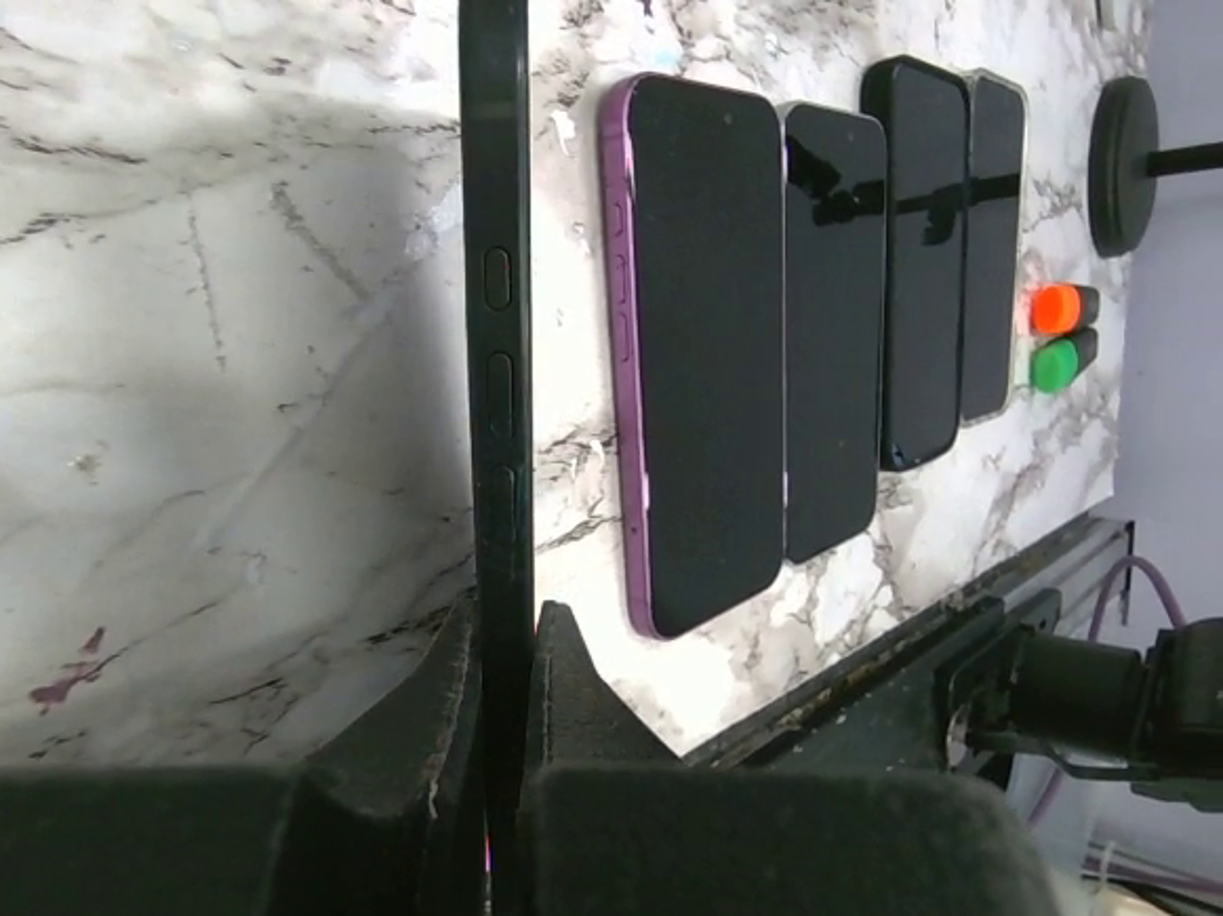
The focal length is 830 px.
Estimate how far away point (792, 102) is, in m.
0.245
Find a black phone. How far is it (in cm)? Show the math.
Location: (920, 104)
Endpoints: (914, 60), (914, 466)
Apparent size = 466 − 60 = 406 px
Real size ≈ 15.1 cm
Distance from the camera = focal length × real size / apparent size = 830 × 15.1 / 406 = 30.9 cm
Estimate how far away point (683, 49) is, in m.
0.220
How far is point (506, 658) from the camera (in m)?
0.110
